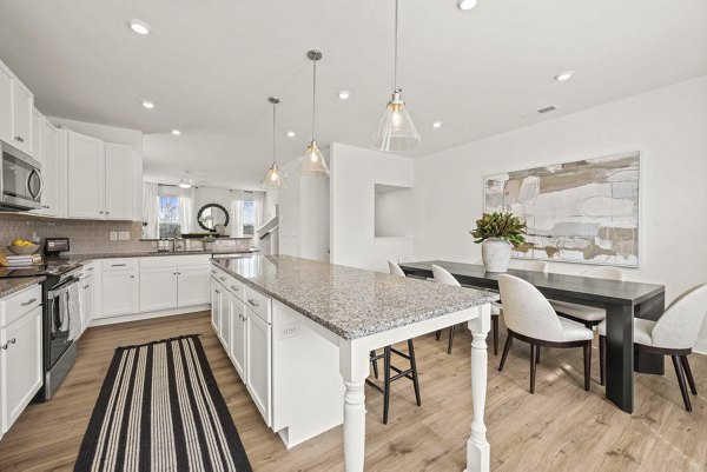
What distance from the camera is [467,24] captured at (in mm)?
1974

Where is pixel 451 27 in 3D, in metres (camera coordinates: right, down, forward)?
(0.67, -1.42, 2.00)

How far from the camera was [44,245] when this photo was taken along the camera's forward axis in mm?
3385

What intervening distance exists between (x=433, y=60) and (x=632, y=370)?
2591 mm

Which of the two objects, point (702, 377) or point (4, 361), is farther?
point (702, 377)

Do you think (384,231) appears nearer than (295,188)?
No

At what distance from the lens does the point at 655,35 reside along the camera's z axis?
2.11m

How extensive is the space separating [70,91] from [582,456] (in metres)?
4.89

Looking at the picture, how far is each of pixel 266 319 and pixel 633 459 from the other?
2.02m

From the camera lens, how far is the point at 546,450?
1.58m

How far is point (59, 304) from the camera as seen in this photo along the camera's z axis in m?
2.18

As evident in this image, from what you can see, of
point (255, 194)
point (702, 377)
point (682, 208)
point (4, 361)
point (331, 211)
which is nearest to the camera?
point (4, 361)

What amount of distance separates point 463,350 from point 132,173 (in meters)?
4.47

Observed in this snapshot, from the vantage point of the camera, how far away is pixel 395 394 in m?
2.12

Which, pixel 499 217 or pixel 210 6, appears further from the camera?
pixel 499 217

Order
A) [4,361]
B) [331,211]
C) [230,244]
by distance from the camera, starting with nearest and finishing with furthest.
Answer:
[4,361]
[331,211]
[230,244]

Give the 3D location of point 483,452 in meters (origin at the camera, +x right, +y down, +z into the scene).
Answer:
(0.61, 1.02, 1.39)

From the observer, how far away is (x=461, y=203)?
4.73 meters

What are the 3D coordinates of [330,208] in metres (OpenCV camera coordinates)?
(-0.35, -0.41, 4.50)

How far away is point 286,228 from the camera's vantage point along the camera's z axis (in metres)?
5.45

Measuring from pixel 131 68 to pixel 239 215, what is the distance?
732 centimetres

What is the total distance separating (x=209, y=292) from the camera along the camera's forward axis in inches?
167

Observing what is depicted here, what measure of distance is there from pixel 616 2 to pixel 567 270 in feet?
8.86
